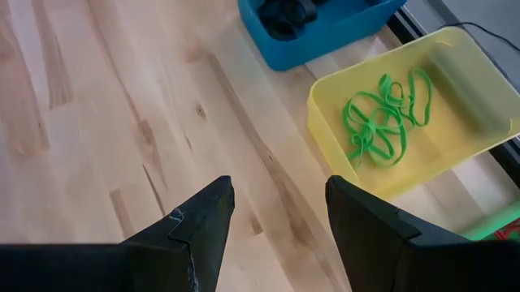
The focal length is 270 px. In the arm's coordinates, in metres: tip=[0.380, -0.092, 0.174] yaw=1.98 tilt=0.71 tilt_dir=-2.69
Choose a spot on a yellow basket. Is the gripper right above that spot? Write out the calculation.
Yellow basket: at (475, 104)
Where the gripper would land: (274, 220)
Gap right in the picture ≈ 0.221 m
Gap up in the picture ≈ 0.121 m
Picture right, in the arm's axes = (cos(yaw), sin(yaw)) = (cos(1.98), sin(1.98)) = (-0.398, 0.917)
Picture up, in the arm's axes = (-sin(yaw), cos(yaw)) = (-0.917, -0.398)
Move = gap right × picture right + gap up × picture up = 0.221 × (-0.398, 0.917) + 0.121 × (-0.917, -0.398) = (-0.199, 0.154) m
Goal = tip + move = (0.380, -0.092) + (-0.199, 0.154) = (0.181, 0.062) m
Distance to move = √((-0.199)² + 0.154²) = 0.252 m
Lined up (within 0.02 m)? 0.252 ≥ 0.02, so no
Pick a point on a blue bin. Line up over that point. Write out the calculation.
Blue bin: at (351, 19)
Where the gripper would land: (274, 220)
Gap right in the picture ≈ 0.083 m
Gap up in the picture ≈ 0.202 m
Picture right, in the arm's axes = (cos(yaw), sin(yaw)) = (cos(1.98), sin(1.98)) = (-0.398, 0.917)
Picture up, in the arm's axes = (-sin(yaw), cos(yaw)) = (-0.917, -0.398)
Move = gap right × picture right + gap up × picture up = 0.083 × (-0.398, 0.917) + 0.202 × (-0.917, -0.398) = (-0.218, -0.004) m
Goal = tip + move = (0.380, -0.092) + (-0.218, -0.004) = (0.162, -0.096) m
Distance to move = √((-0.218)² + (-0.004)²) = 0.218 m
Lined up before moving (within 0.02 m)? 0.218 ≥ 0.02, so no
